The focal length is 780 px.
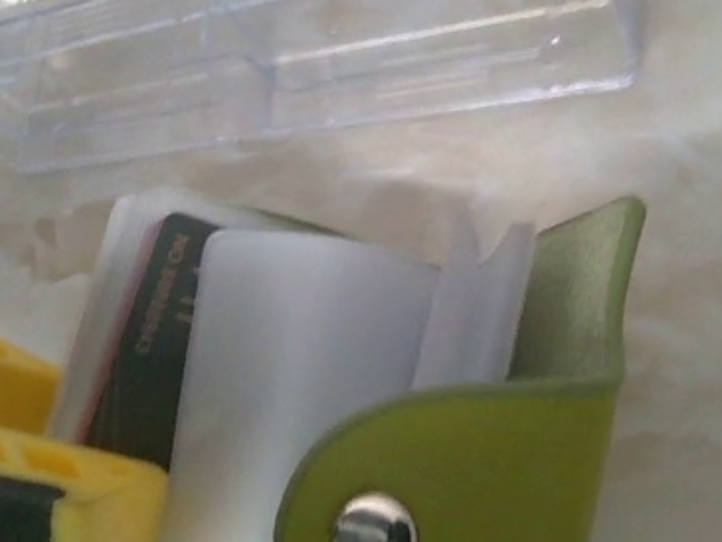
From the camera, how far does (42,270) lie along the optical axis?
245mm

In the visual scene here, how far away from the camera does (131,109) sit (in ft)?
0.811

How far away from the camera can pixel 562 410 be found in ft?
0.289

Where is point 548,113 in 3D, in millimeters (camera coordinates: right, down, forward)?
(44, -37, 182)

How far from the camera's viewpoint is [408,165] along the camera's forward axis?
19.5 cm

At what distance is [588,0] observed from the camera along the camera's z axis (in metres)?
0.186

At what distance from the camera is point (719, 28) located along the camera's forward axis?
6.69 inches

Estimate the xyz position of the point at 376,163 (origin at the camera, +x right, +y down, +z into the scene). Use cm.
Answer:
(0.4, -2.7, 20.0)

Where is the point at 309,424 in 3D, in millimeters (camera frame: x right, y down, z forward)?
(-8, 23, 117)

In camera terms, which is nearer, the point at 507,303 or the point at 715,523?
the point at 507,303

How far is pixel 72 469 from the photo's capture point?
126 mm

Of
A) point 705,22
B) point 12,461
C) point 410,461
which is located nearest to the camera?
point 410,461

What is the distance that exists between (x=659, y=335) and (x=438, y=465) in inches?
3.43

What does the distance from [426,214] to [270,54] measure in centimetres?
7.4

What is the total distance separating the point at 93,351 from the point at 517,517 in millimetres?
98

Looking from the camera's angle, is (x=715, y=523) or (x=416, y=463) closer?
(x=416, y=463)

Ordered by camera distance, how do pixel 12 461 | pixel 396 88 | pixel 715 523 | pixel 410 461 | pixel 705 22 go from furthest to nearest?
pixel 396 88 → pixel 705 22 → pixel 715 523 → pixel 12 461 → pixel 410 461

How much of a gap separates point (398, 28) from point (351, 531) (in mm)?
155

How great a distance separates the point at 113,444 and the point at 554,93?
12.4cm

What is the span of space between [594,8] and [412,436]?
13.6 cm

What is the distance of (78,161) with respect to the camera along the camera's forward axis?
0.251 metres

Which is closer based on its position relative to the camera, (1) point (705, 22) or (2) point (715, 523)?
(2) point (715, 523)

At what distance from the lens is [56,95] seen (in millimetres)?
266
